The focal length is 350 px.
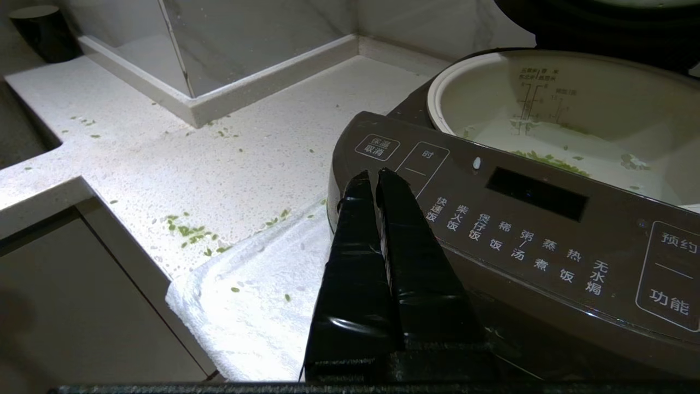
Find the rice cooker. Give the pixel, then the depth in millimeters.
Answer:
(519, 219), 156 millimeters

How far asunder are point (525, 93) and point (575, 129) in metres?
0.069

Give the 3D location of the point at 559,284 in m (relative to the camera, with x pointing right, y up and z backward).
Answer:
(0.080, -0.032, -0.134)

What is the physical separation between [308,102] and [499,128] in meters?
0.362

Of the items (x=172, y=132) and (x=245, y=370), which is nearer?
(x=245, y=370)

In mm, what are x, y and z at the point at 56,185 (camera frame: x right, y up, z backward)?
(-407, 22, -480)

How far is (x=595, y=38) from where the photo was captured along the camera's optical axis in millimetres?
337

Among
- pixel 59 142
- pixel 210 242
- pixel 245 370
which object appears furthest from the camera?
pixel 59 142

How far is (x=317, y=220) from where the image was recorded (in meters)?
0.415

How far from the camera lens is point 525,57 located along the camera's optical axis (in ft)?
1.164

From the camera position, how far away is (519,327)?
0.445 ft

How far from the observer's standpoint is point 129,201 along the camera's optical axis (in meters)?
0.457

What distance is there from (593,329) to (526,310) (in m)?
0.022

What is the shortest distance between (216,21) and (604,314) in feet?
1.973

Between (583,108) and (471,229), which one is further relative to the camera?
(583,108)

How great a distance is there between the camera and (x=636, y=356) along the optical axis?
117mm

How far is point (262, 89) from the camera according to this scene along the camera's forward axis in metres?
0.644

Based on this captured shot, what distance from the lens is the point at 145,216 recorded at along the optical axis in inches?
17.14
